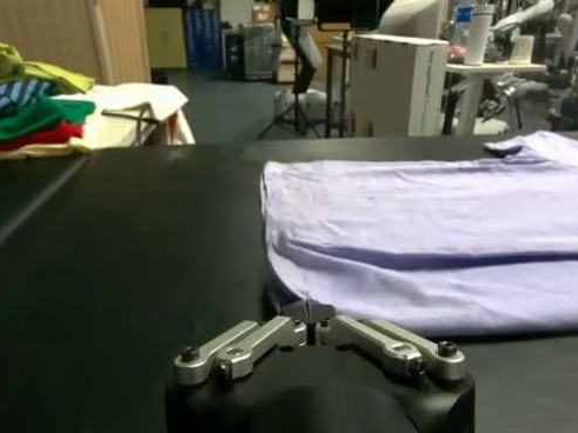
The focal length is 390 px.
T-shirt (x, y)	(x=467, y=222)
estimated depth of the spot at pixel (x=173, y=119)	1111 millimeters
